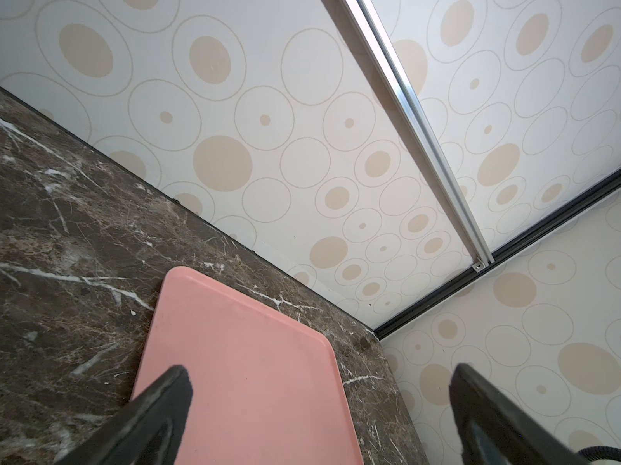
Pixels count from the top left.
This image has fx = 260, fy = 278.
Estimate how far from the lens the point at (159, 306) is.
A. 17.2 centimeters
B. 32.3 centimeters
B. 32.3 centimeters
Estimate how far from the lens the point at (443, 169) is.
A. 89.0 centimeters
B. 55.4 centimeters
B. 55.4 centimeters
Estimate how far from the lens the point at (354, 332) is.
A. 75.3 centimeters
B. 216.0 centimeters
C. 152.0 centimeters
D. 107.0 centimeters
A. 75.3 centimeters
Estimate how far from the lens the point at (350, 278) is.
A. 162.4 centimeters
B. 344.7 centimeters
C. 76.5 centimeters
C. 76.5 centimeters
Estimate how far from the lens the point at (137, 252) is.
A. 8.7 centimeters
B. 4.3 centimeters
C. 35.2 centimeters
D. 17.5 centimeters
C. 35.2 centimeters
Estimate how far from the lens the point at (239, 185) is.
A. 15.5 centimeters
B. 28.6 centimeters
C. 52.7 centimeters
C. 52.7 centimeters
